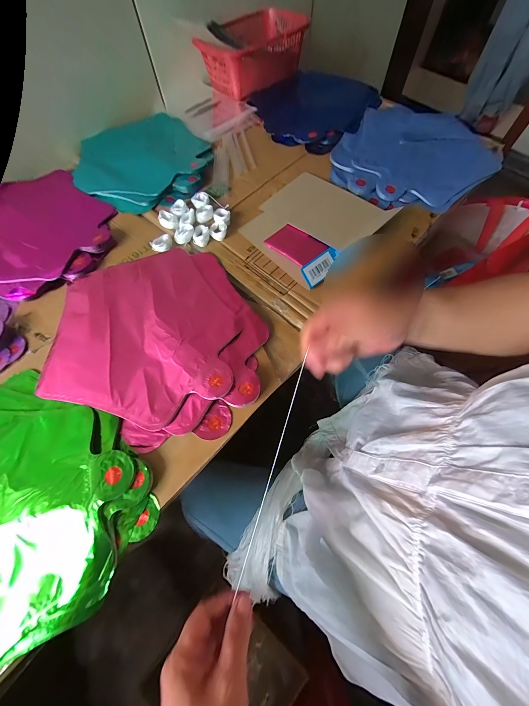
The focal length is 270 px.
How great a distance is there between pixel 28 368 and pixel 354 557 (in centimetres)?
42.7

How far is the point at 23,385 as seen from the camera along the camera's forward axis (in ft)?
1.025

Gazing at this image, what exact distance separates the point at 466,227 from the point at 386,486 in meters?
0.815

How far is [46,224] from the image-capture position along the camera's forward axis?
0.410 m

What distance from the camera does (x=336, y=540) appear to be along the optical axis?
1.013ft

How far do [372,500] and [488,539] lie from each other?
0.119 metres

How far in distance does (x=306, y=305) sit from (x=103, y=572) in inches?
13.63

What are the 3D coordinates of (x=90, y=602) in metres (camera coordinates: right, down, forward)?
(-0.155, 0.223, 0.241)

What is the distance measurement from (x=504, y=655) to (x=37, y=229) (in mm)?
639

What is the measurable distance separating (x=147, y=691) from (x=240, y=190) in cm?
93.3

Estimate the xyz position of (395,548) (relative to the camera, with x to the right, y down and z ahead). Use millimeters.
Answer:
(119, 177, 245)

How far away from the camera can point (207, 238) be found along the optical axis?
0.390 m

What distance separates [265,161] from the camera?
471mm

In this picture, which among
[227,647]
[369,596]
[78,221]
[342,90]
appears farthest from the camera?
[342,90]

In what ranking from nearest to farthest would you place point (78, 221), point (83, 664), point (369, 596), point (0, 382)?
point (369, 596)
point (0, 382)
point (78, 221)
point (83, 664)

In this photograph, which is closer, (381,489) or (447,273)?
(381,489)

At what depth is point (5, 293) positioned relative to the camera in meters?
0.366

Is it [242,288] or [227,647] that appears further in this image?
[242,288]

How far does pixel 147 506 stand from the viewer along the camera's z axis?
0.264 metres

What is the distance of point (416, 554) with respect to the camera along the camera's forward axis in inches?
8.72

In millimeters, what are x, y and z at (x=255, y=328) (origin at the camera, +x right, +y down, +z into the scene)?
(-11, -30, 333)

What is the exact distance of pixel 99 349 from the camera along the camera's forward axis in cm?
32.4

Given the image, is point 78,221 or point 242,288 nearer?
point 242,288
